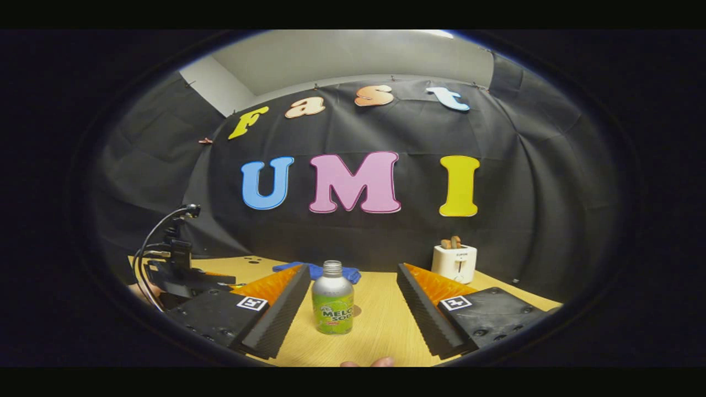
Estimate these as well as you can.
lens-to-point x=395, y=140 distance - 24 in
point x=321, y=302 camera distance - 9 in
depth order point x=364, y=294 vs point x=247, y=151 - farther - Point x=247, y=151
